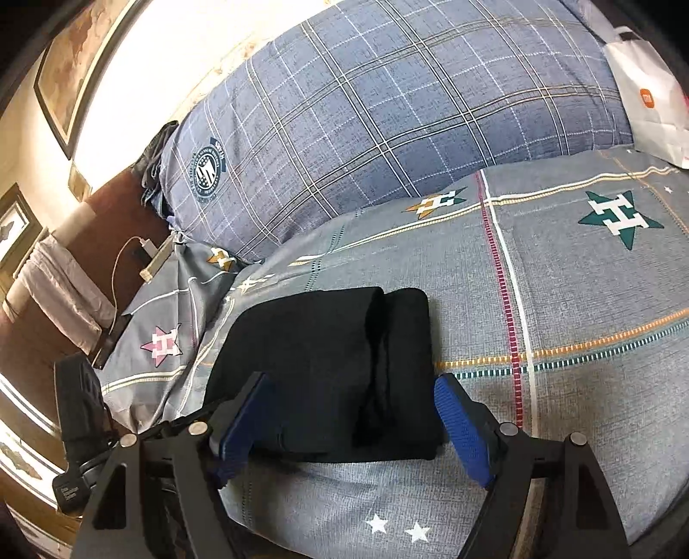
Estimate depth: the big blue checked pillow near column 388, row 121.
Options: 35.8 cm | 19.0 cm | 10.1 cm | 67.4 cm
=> 35.8 cm
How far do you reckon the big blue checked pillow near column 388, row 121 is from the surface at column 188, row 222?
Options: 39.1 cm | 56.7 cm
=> 56.7 cm
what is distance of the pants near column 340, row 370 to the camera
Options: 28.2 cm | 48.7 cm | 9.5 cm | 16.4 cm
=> 16.4 cm
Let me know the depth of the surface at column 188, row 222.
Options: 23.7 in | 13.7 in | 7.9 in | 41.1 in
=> 23.7 in
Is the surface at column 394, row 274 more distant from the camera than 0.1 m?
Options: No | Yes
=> Yes
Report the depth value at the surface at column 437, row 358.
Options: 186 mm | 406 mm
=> 186 mm
